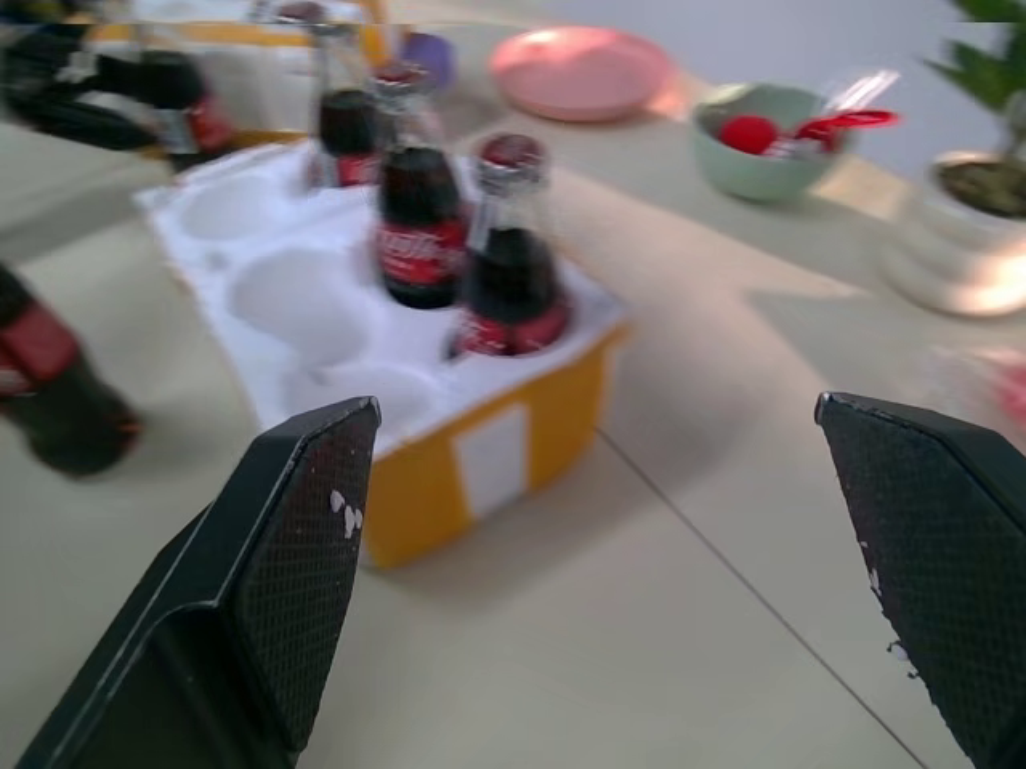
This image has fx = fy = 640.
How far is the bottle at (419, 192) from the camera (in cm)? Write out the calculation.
Actual span ≈ 12.1 cm
Endpoints: (418, 66), (420, 308)
Span in pixels = √((420 - 418)² + (308 - 66)²) = 242 px
Depth = focal length × actual span / span in pixels = 640 × 12.1 / 242 = 32.0 cm
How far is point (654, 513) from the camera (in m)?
0.34
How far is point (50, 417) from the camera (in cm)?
32.2
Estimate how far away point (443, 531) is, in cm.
31.7
